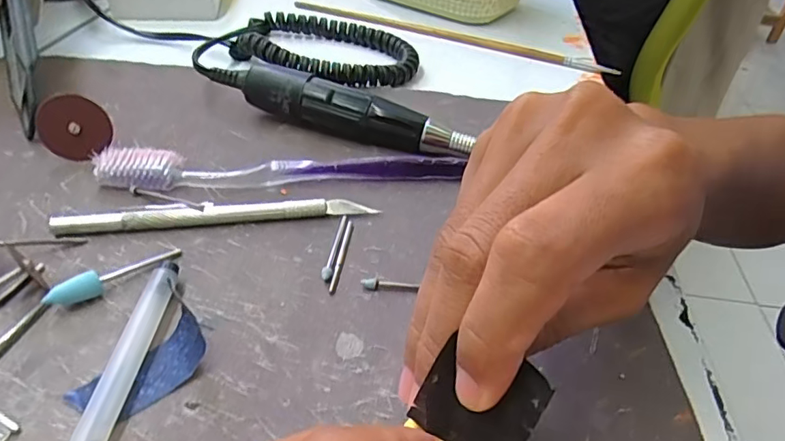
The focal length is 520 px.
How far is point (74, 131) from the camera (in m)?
0.257
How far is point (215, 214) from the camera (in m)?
0.232
